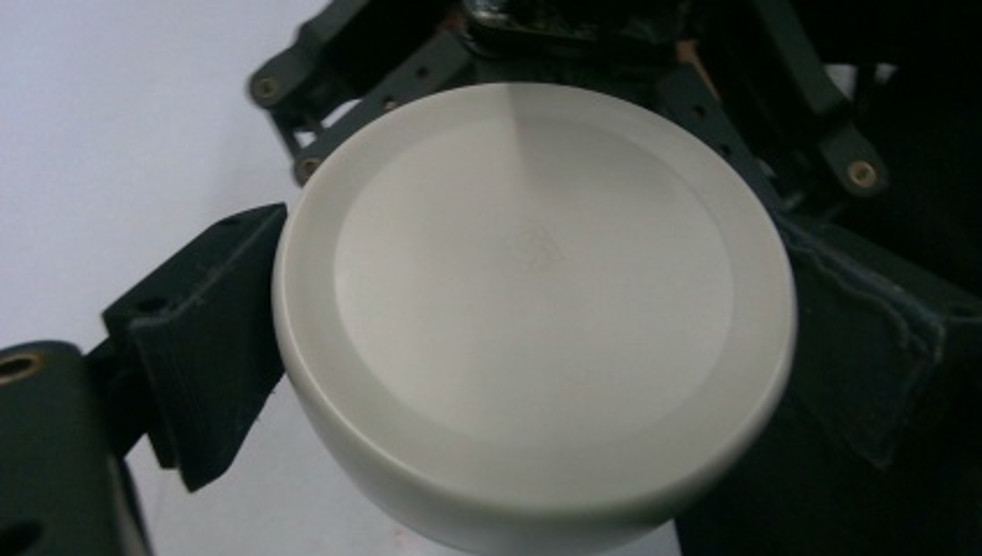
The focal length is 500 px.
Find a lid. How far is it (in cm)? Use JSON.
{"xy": [533, 297], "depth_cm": 7.3}
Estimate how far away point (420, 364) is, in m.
0.068
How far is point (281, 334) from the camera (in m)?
0.069
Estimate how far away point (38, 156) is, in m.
0.291
